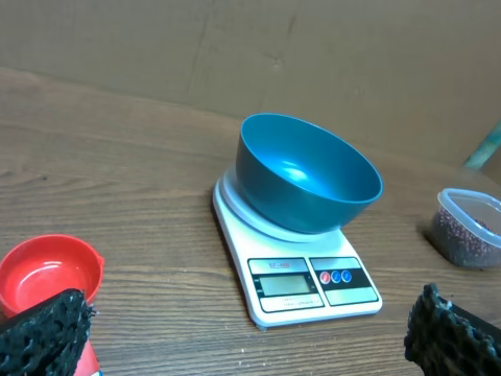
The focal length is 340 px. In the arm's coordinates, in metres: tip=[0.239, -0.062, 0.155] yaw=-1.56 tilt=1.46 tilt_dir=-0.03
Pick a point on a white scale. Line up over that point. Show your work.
White scale: pixel (306, 281)
Going straight down, the gripper lands: below the picture
Offset right in the picture ≈ 0.111 m
Offset up in the picture ≈ 0.169 m
Picture right, in the arm's axes = (cos(yaw), sin(yaw)) = (cos(-1.56), sin(-1.56)) = (0.011, -1.000)
Picture up, in the arm's axes = (-sin(yaw), cos(yaw)) = (1.000, 0.011)
Move = offset right · picture right + offset up · picture up = 0.111 · (0.011, -1.000) + 0.169 · (1.000, 0.011) = (0.170, -0.109) m
New position = tip + move = (0.239, -0.062) + (0.170, -0.109) = (0.409, -0.171) m
Length of the move = √(0.170² + (-0.109)²) = 0.202 m
Lined up before moving (within 0.02 m)? 0.202 ≥ 0.02, so no
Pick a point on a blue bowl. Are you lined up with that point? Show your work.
Blue bowl: pixel (306, 193)
Going straight down, the gripper lands: below the picture
Offset right in the picture ≈ 0.075 m
Offset up in the picture ≈ 0.192 m
Picture right, in the arm's axes = (cos(yaw), sin(yaw)) = (cos(-1.56), sin(-1.56)) = (0.011, -1.000)
Picture up, in the arm's axes = (-sin(yaw), cos(yaw)) = (1.000, 0.011)
Move = offset right · picture right + offset up · picture up = 0.075 · (0.011, -1.000) + 0.192 · (1.000, 0.011) = (0.193, -0.073) m
New position = tip + move = (0.239, -0.062) + (0.193, -0.073) = (0.432, -0.135) m
Length of the move = √(0.193² + (-0.073)²) = 0.206 m
Lined up (within 0.02 m)? 0.206 ≥ 0.02, so no
